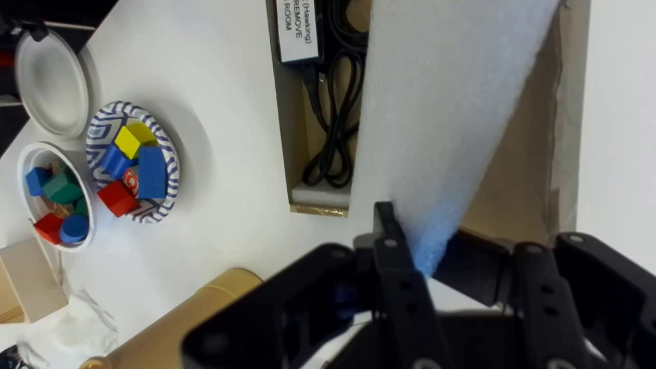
Input: What is the true 3D distance from the spot at [135, 291] to the spot at [187, 137]?
(a) 0.289 m
(b) 1.292 m
(c) 0.611 m
Output: (a)
Input: Please tell me the depth of the spot at [471, 122] as seen from the camera.
(a) 0.116 m
(b) 0.169 m
Output: (a)
Input: I'd like to know the distance between the spot at [472, 141] and the spot at [456, 99].
Output: 0.014 m.
Input: What's the range from the camera to the spot at [456, 99]?
(a) 0.245 m
(b) 0.117 m
(c) 0.056 m
(d) 0.027 m
Output: (b)
